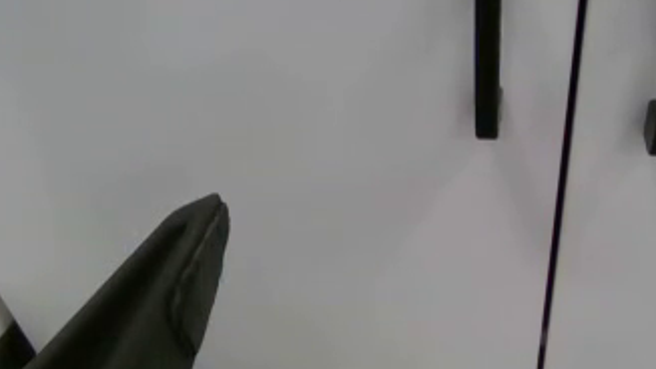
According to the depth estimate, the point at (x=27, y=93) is 39 cm from the camera.
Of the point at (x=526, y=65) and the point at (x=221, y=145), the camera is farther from the point at (x=221, y=145).
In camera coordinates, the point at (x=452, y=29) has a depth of 30 cm.
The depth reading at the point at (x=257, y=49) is 34 cm.
